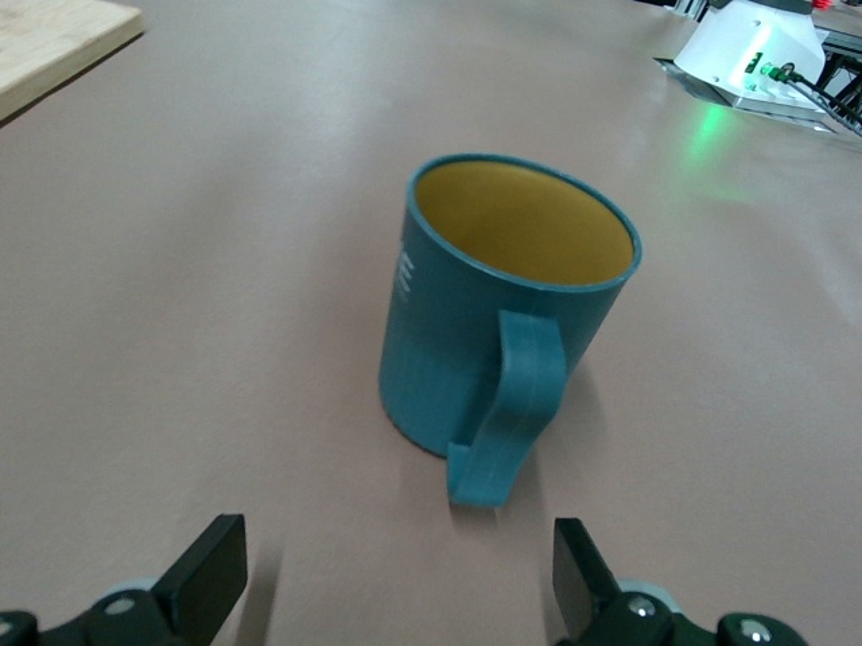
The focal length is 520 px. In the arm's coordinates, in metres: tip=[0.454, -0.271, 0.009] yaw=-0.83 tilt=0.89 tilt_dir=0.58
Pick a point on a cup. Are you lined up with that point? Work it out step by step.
Cup: pixel (519, 256)
Where the gripper would land if lowered vertically: (395, 547)
Error right in the image: about 0.041 m
Error up in the image: about 0.104 m
Image right, in the arm's axes = (cos(yaw), sin(yaw)) = (cos(-0.83), sin(-0.83)) = (0.675, -0.738)
Image up, in the arm's axes = (-sin(yaw), cos(yaw)) = (0.738, 0.675)
Move = error right * image right + error up * image up = 0.041 * (0.675, -0.738) + 0.104 * (0.738, 0.675) = (0.104, 0.040) m
Goal = tip + move = (0.454, -0.271) + (0.104, 0.040) = (0.558, -0.231) m
Distance to move = sqrt(0.104^2 + 0.040^2) = 0.111 m
Lined up (within 0.02 m)? 0.111 >= 0.02, so no
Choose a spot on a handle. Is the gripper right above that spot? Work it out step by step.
Handle: pixel (482, 467)
Where the gripper would land if lowered vertically: (395, 547)
Error right in the image: about 0.022 m
Error up in the image: about 0.012 m
Image right, in the arm's axes = (cos(yaw), sin(yaw)) = (cos(-0.83), sin(-0.83)) = (0.675, -0.738)
Image up, in the arm's axes = (-sin(yaw), cos(yaw)) = (0.738, 0.675)
Move = error right * image right + error up * image up = 0.022 * (0.675, -0.738) + 0.012 * (0.738, 0.675) = (0.024, -0.008) m
Goal = tip + move = (0.454, -0.271) + (0.024, -0.008) = (0.478, -0.279) m
Distance to move = sqrt(0.024^2 + (-0.008)^2) = 0.025 m
Lined up (within 0.02 m)? 0.025 >= 0.02, so no
